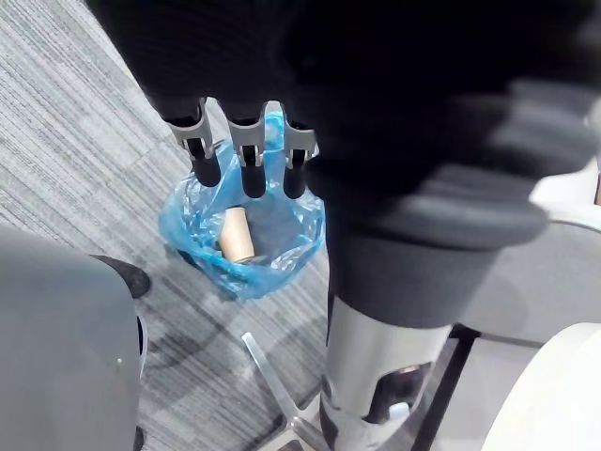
Let me know the depth of point (135, 130). Give it in mm.
Answer:
551
Is point (227, 148) further back in the scene than point (39, 374)? Yes or no?
Answer:
Yes
How far is point (307, 323) away from point (191, 186) (mm)?
Answer:
486
Give me the range from the camera to point (307, 323). Give it in mm.
Answer:
729
